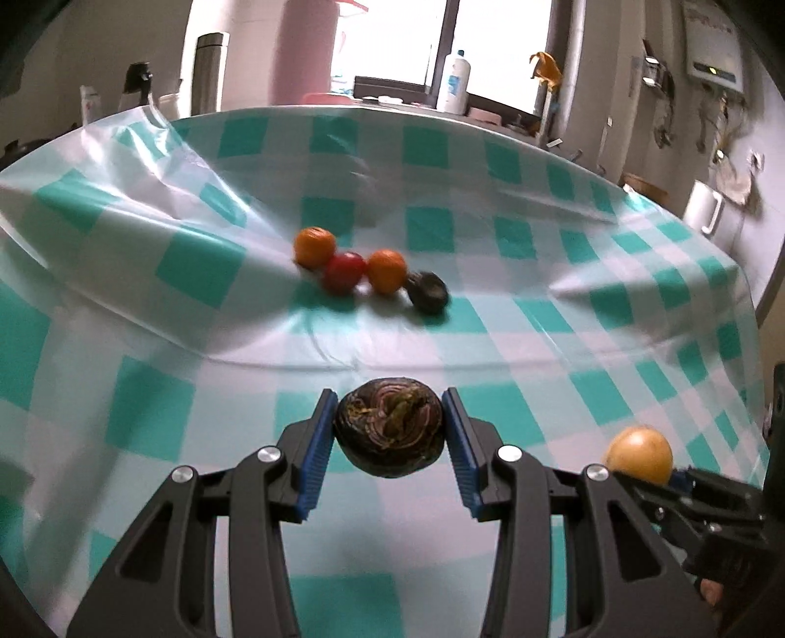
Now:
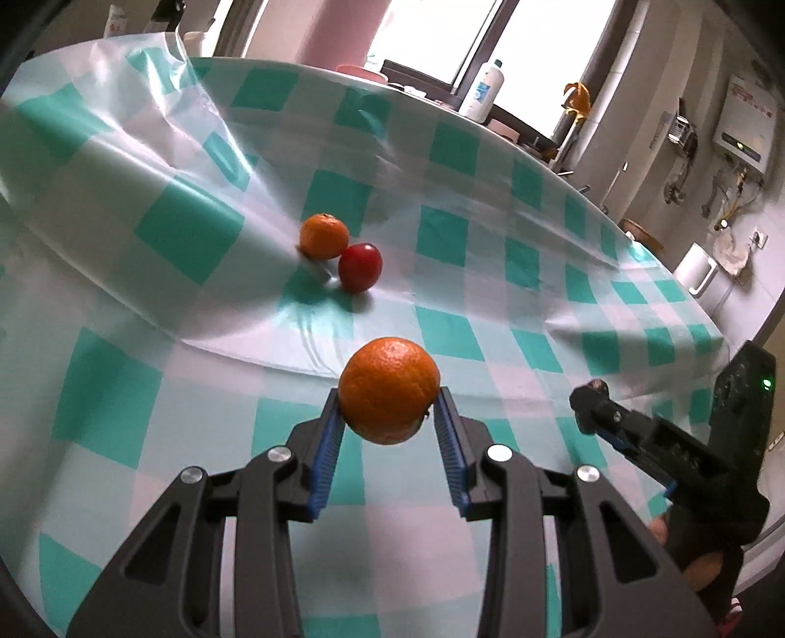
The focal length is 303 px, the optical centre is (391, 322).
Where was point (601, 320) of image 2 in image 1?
[606, 275]
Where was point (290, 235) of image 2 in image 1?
[288, 254]
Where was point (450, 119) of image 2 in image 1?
[417, 122]
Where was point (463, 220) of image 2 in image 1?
[446, 211]
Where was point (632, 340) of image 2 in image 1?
[642, 288]
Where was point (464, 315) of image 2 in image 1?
[464, 295]
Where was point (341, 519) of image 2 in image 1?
[354, 483]
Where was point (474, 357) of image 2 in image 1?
[476, 330]
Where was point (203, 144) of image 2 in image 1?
[199, 195]
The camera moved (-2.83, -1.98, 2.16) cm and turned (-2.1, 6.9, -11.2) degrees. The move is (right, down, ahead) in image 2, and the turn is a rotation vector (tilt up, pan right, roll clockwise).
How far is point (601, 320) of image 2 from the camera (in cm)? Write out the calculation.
In image 1: (606, 275)
Lens distortion: too large to triangulate
Depth by eye ≈ 33.1 cm
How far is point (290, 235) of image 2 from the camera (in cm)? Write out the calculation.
In image 1: (288, 254)
Lens distortion: too large to triangulate
Depth by eye ≈ 22.3 cm
